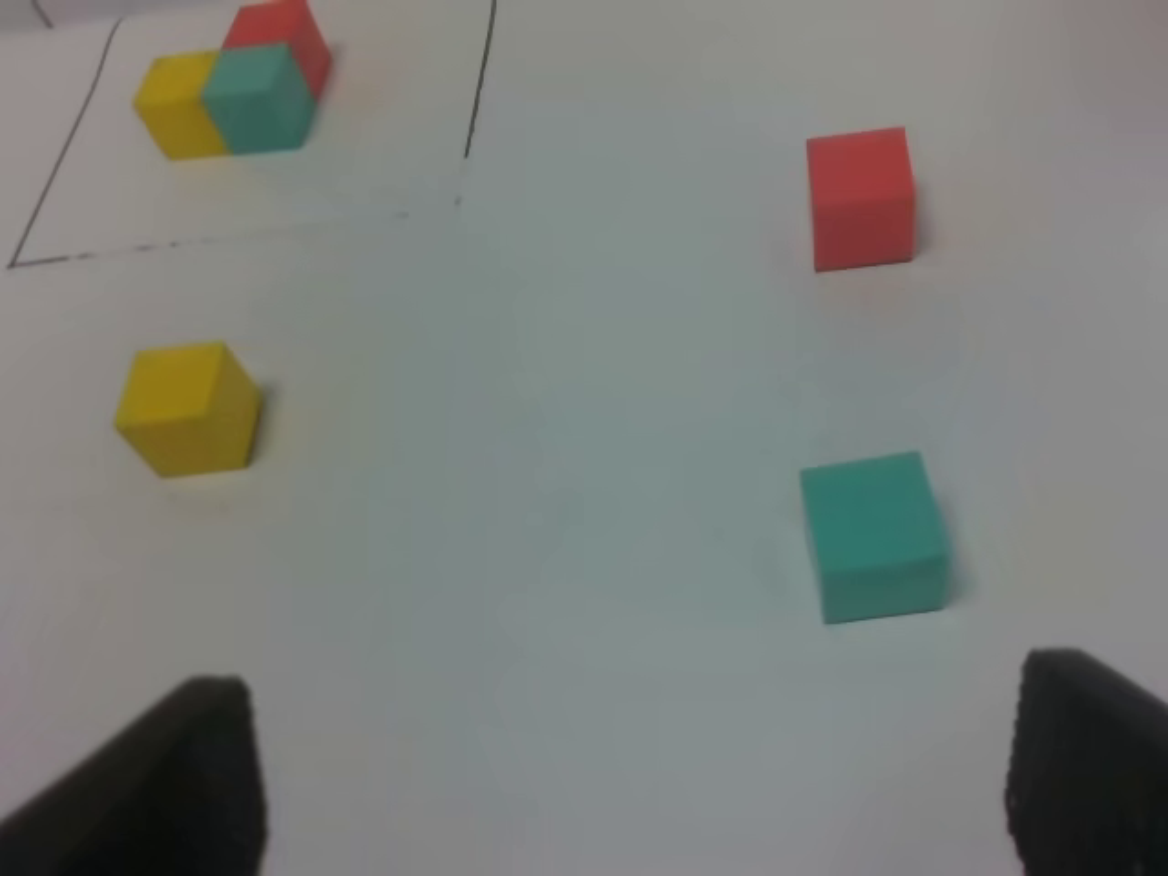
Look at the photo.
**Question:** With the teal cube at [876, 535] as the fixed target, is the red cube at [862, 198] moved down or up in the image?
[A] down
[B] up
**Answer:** A

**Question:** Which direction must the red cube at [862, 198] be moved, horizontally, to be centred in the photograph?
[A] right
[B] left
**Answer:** B

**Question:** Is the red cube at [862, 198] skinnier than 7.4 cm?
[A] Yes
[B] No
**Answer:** A

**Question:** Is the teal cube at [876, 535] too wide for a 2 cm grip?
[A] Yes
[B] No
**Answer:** A

